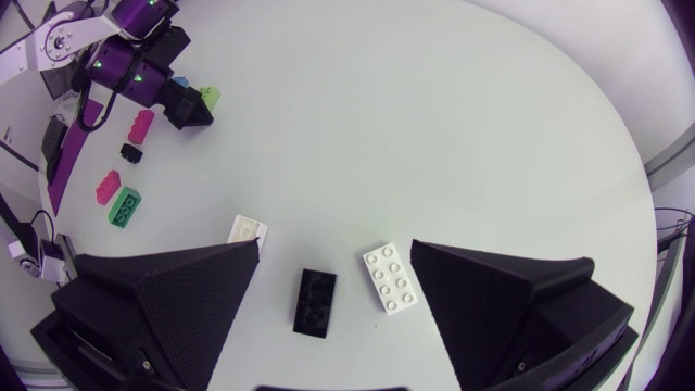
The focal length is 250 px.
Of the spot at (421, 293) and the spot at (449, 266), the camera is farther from the spot at (421, 293).
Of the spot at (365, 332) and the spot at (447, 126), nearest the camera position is the spot at (365, 332).
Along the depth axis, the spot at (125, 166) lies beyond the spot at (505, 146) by 5.7 cm.
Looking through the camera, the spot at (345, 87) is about 31.5 cm away.
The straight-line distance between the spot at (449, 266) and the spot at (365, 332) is 17.5 cm.
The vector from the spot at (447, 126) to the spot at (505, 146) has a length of 8.4 cm.
